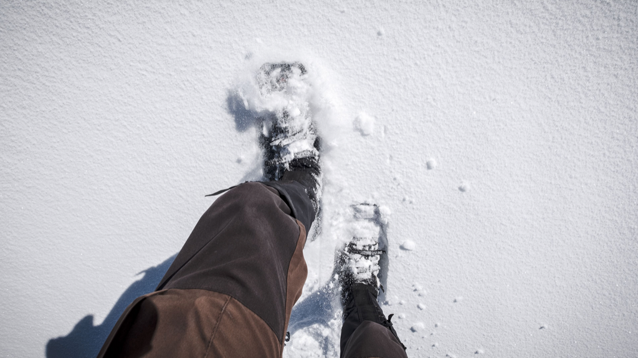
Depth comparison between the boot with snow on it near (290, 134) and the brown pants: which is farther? boot with snow on it
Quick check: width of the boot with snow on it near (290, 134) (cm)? 12.0
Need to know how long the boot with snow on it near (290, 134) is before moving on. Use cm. 35.4
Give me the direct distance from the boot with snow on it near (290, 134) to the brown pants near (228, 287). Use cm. 36.1
